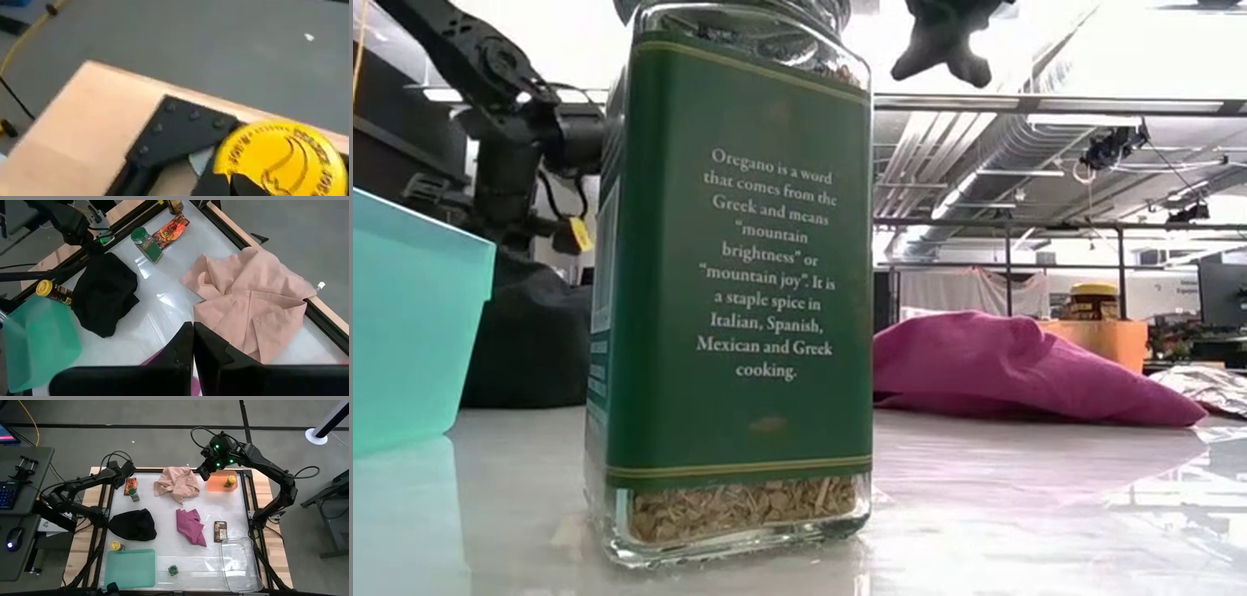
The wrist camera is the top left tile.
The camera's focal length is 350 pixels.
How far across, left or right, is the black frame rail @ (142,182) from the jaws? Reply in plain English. The left-right offset of the black frame rail @ (142,182) with respect to the end effector is 50 mm to the left.
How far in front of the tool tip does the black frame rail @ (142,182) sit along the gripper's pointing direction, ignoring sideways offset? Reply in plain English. Projected onto the approach axis, the distance from the fingertips to the black frame rail @ (142,182) comes to 121 mm.
